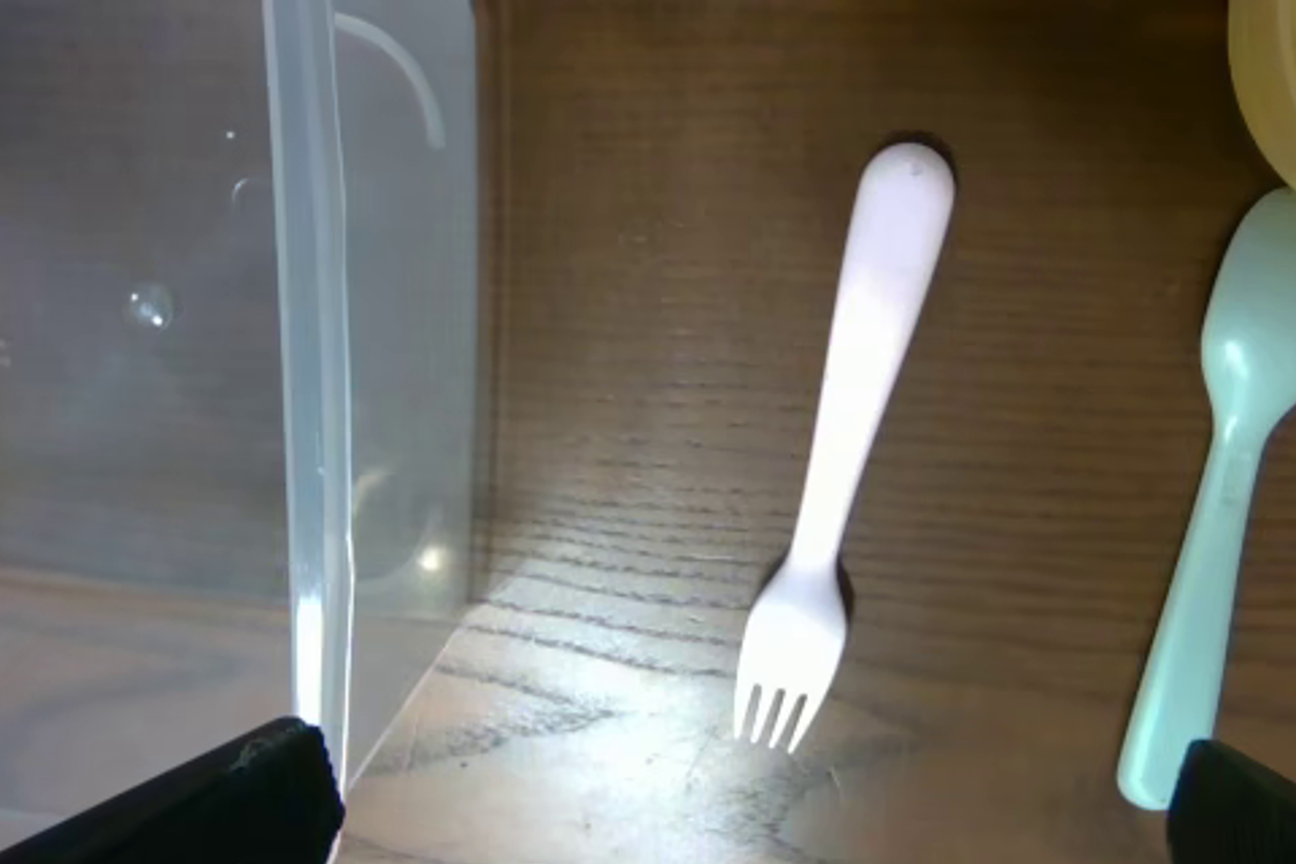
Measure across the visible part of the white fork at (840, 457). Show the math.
Real size ~ 15.7 cm
Endpoints: (767, 743), (921, 146)
Size in pixels = sqrt((921 - 767)**2 + (743 - 146)**2) = 617 px
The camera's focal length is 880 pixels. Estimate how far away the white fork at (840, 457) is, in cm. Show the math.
Depth = focal length * real size / size in pixels = 880 * 15.7 / 617 = 22.4 cm
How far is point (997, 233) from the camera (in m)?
0.205
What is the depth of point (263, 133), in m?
0.211
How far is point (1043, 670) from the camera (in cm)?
23.1
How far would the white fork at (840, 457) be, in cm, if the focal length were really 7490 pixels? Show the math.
Depth = focal length * real size / size in pixels = 7490 * 15.7 / 617 = 190.6 cm
